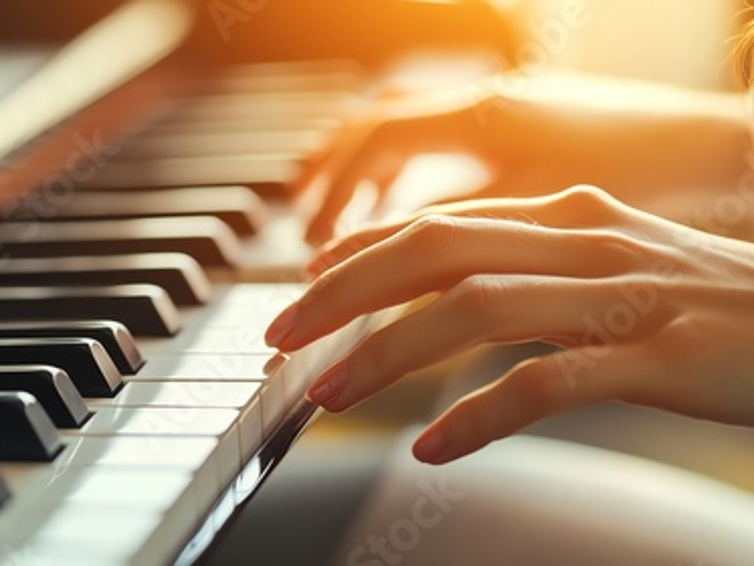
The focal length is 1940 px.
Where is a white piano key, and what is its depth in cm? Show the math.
Pixel: (184, 427)
Endpoints: (93, 415), (259, 443)
Span in the image = sqrt((259 - 93)^2 + (443 - 415)^2) = 168 px
Physical span: about 4.5 cm
Distance = focal length * physical span / span in the image = 1940 * 4.5 / 168 = 52.0 cm
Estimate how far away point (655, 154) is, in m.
0.772
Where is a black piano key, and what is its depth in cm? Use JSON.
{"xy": [87, 328], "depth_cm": 56.4}
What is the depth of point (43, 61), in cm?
75.0
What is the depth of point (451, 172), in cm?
75.1
